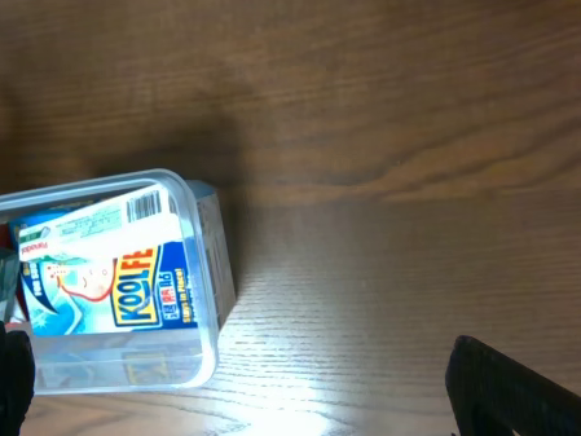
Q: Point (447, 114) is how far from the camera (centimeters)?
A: The depth of point (447, 114) is 30.2 centimeters.
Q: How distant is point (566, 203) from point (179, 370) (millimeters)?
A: The distance of point (179, 370) from point (566, 203) is about 282 millimeters.
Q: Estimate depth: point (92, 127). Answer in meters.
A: The range from the camera to point (92, 127) is 0.332 meters.
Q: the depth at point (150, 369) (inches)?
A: The z-distance from the camera to point (150, 369) is 11.3 inches.
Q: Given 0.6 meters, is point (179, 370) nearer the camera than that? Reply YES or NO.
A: YES
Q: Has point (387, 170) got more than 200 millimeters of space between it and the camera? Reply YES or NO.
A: YES
